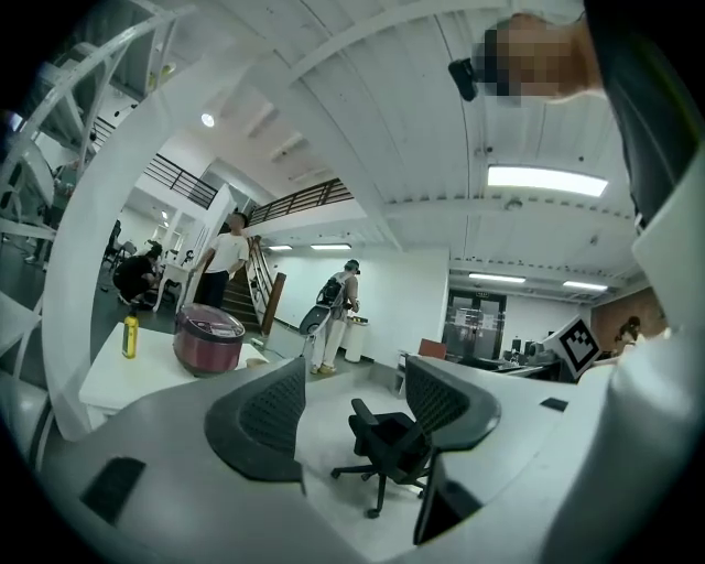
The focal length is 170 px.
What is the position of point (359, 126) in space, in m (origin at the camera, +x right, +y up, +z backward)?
(0.033, 1.551, -1.316)

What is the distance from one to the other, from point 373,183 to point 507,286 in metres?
4.441

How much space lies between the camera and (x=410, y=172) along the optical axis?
1.743 m

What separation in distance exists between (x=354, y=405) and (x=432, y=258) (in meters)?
2.986

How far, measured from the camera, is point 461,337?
4.551 metres

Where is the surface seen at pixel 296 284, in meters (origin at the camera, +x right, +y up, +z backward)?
(-1.755, -0.139, -4.742)

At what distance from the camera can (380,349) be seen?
3.053 metres

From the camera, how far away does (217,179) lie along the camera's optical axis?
5168mm

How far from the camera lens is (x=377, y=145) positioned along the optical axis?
59.38 inches

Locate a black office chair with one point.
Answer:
[389, 441]

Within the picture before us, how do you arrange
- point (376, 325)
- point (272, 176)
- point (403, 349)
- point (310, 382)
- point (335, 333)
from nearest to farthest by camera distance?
point (310, 382) → point (335, 333) → point (403, 349) → point (376, 325) → point (272, 176)

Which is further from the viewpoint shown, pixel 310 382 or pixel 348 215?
pixel 348 215

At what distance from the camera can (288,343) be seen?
2.939 metres

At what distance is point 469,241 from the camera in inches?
105.99

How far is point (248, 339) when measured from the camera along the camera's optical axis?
2.313 metres

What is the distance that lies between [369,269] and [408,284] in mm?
961

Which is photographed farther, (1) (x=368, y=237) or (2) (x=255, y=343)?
(1) (x=368, y=237)

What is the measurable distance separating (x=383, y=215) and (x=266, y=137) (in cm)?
661.2
